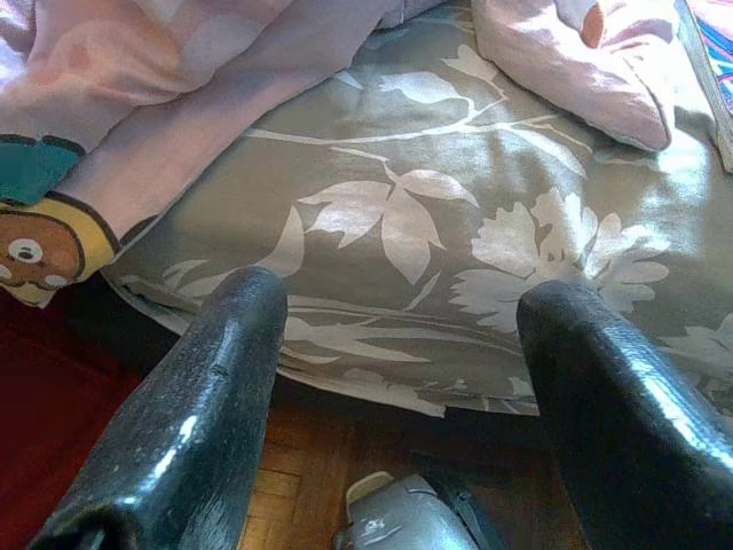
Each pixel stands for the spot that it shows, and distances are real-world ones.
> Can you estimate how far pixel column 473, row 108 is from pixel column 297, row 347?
About 19.4 cm
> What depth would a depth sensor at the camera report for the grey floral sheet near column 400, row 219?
About 24.4 cm
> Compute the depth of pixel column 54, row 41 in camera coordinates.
About 20.7 cm
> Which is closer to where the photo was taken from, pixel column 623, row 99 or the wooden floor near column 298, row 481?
Pixel column 623, row 99
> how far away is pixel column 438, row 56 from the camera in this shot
About 26.1 cm
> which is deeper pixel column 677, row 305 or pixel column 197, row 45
Pixel column 677, row 305
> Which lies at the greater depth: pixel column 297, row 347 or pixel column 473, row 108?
Pixel column 297, row 347
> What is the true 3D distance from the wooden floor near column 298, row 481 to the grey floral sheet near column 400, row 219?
About 44.0 cm
